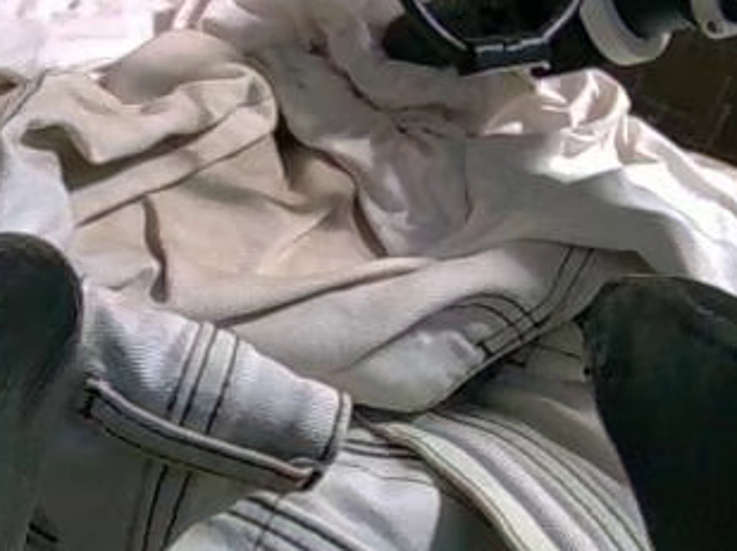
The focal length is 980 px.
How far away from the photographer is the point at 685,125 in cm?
59.4

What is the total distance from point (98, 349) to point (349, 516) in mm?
103

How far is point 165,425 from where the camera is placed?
0.715 ft

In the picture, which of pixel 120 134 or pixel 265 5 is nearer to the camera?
pixel 120 134

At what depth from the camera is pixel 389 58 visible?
1.371 ft

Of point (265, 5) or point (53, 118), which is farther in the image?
point (265, 5)

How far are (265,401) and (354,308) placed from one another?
3.71 inches

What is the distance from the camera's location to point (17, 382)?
0.08 meters

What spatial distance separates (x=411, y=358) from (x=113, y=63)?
0.17 metres

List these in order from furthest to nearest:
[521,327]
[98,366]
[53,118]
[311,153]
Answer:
1. [311,153]
2. [521,327]
3. [53,118]
4. [98,366]

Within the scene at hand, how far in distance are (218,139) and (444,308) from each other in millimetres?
106

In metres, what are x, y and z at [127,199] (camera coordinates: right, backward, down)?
(-0.078, -0.307, -0.024)

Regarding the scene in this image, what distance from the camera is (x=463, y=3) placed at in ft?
1.29

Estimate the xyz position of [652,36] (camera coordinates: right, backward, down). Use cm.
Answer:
(10.6, -37.6, -9.0)

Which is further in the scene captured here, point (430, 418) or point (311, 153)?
point (311, 153)

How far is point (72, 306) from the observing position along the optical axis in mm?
96

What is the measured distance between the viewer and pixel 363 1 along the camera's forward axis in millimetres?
431

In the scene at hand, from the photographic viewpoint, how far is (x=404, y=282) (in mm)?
320

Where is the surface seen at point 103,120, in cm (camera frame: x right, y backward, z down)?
(-8.6, -30.5, -5.0)

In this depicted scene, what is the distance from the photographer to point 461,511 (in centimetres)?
28.8

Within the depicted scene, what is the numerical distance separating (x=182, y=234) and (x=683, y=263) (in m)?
0.17

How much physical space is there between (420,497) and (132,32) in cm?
22.1

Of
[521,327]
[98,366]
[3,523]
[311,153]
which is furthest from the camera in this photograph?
[311,153]
